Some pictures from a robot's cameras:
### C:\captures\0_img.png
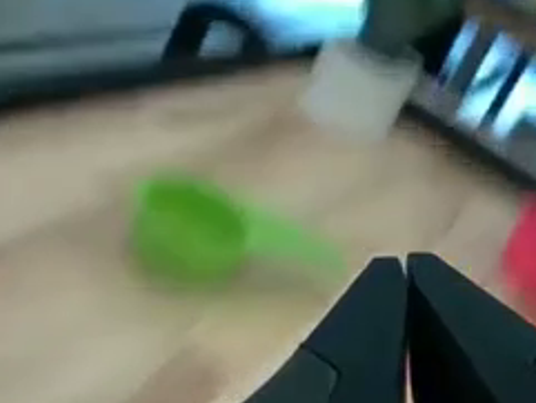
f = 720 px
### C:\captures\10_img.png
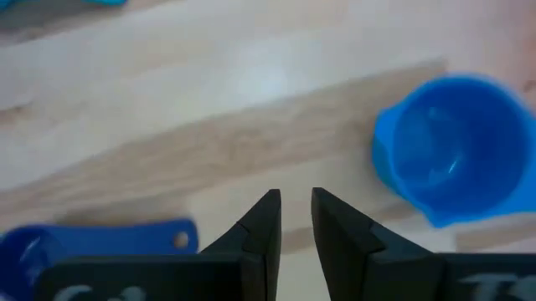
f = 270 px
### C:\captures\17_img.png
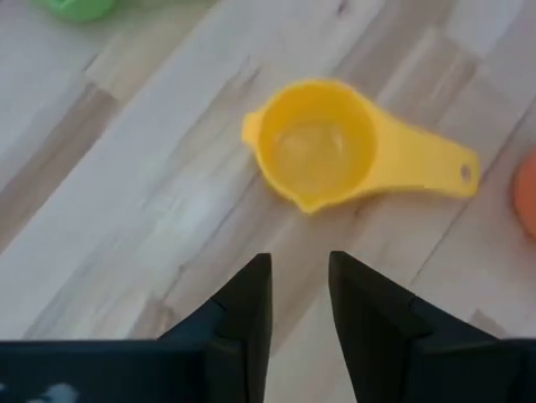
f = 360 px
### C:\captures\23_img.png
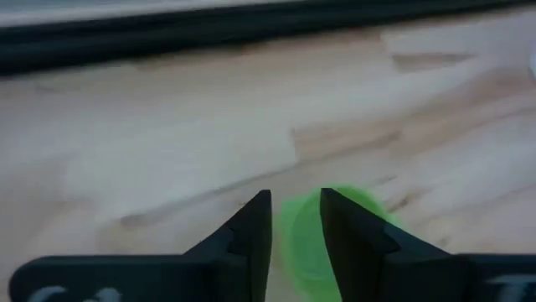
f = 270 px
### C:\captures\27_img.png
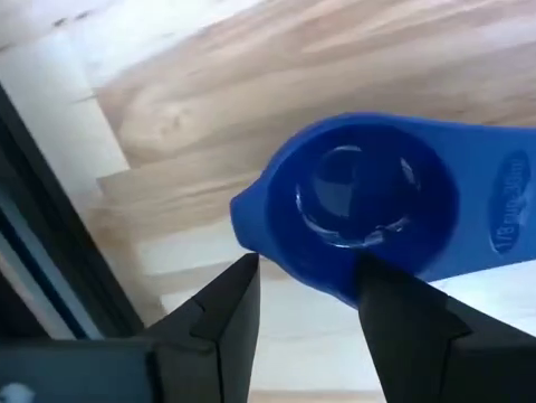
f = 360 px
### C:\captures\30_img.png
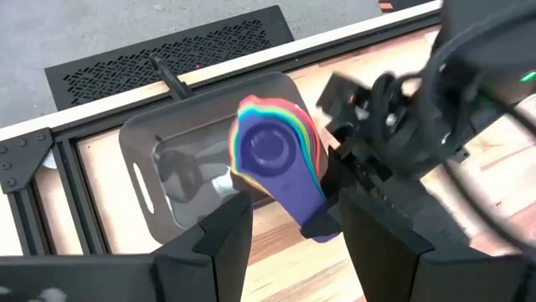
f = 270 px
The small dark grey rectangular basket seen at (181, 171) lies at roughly 32.4 centimeters from the camera.
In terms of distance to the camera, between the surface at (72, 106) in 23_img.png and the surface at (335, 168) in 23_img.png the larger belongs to the surface at (335, 168) in 23_img.png.
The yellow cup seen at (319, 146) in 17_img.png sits 23.8 centimeters from the camera.
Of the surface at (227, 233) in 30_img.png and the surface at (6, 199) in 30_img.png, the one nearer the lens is the surface at (227, 233) in 30_img.png.
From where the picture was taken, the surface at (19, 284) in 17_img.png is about 22.4 centimeters away.
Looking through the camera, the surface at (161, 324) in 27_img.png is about 6.4 centimeters away.
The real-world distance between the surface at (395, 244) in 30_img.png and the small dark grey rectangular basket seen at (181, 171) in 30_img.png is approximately 29.2 centimeters.
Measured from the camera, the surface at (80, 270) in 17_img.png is 22.7 centimeters away.
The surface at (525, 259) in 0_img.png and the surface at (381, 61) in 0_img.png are 23.8 centimeters apart.
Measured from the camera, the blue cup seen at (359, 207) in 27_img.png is 11.0 centimeters away.
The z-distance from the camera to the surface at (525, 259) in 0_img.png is 55.1 centimeters.
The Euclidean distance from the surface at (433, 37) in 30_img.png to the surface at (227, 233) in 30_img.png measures 52.4 centimeters.
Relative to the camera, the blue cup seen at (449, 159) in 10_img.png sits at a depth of 18.0 centimeters.
